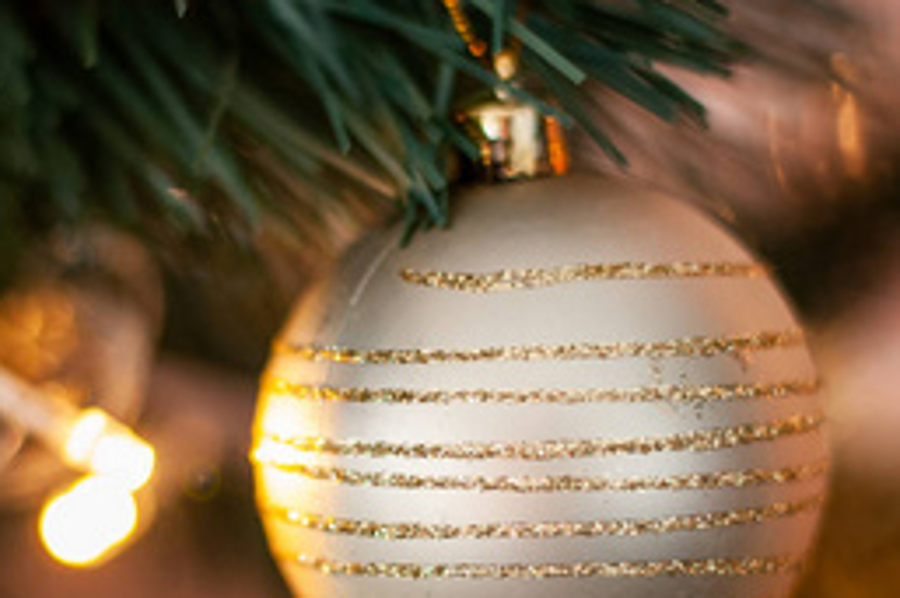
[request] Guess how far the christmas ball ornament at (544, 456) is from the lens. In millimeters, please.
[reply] 233 millimeters
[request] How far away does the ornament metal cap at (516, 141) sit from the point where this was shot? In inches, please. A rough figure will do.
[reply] 10 inches
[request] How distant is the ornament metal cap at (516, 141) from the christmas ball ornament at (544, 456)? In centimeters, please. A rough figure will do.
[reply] 4 centimeters
